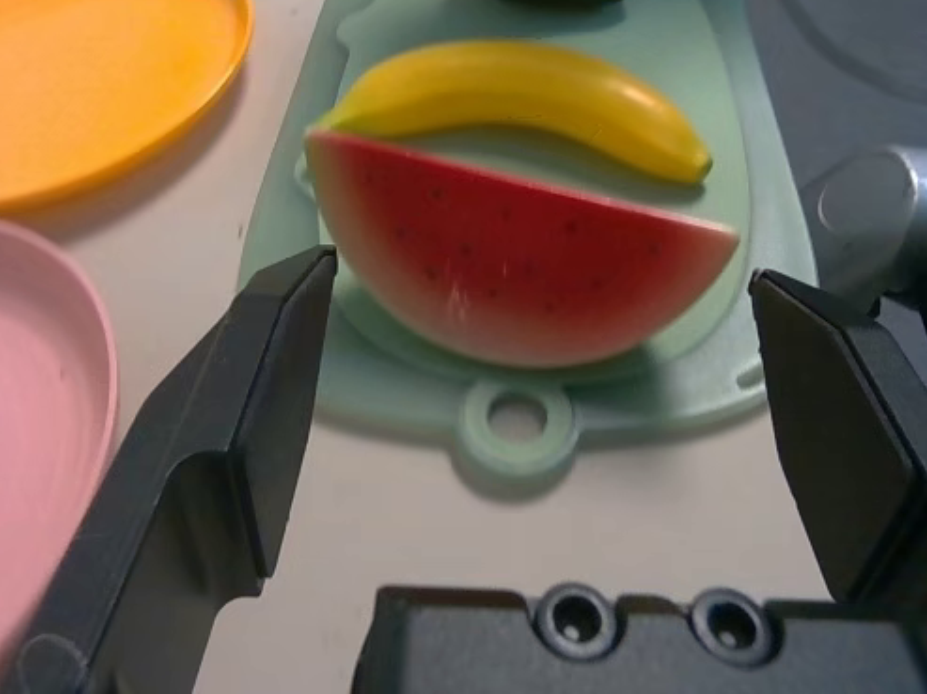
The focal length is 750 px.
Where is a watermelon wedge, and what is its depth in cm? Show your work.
Pixel: (508, 269)
Edge pixels: (325, 224), (680, 311)
Apparent size = sqrt((680 - 325)**2 + (311 - 224)**2) = 366 px
Actual size ~ 11.4 cm
Distance = focal length * actual size / apparent size = 750 * 11.4 / 366 = 23.4 cm
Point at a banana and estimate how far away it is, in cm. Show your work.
Pixel: (559, 91)
Edge pixels: (362, 75), (691, 124)
Apparent size = sqrt((691 - 362)**2 + (124 - 75)**2) = 333 px
Actual size ~ 14.1 cm
Distance = focal length * actual size / apparent size = 750 * 14.1 / 333 = 31.8 cm
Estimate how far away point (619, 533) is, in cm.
21.9
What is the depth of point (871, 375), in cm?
9.1
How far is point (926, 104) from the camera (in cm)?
153.0
